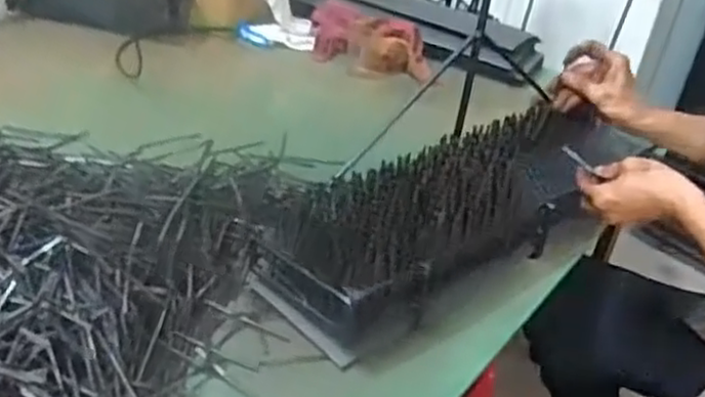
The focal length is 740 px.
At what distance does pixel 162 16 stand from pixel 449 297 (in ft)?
2.777

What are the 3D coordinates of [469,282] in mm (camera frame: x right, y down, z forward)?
(124, 89, 776)

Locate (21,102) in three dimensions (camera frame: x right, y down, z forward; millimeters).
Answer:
(-502, -145, 1115)

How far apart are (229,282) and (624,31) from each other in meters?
1.742

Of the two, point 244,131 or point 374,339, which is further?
point 244,131

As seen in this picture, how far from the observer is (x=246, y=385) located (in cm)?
64.5

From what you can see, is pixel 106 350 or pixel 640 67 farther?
pixel 640 67

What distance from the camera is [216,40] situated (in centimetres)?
133.2

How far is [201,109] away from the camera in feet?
4.235

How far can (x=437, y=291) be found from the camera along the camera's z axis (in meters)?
0.729

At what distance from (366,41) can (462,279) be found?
671mm

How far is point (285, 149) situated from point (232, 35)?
1.324ft

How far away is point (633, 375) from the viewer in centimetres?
95.6

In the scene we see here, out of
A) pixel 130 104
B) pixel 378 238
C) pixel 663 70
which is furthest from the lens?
pixel 663 70

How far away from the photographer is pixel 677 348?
35.81 inches

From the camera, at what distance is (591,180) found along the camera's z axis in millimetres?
803

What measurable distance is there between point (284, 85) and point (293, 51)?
70mm

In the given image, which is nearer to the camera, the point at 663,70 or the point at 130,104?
the point at 130,104

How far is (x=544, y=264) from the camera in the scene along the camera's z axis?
873mm

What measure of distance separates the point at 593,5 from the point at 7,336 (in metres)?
2.111

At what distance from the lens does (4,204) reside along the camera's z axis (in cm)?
61.2

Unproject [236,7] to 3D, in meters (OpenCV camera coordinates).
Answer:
(-0.216, -0.354, 1.363)

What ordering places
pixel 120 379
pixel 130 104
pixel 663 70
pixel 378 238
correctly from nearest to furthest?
pixel 120 379 → pixel 378 238 → pixel 130 104 → pixel 663 70
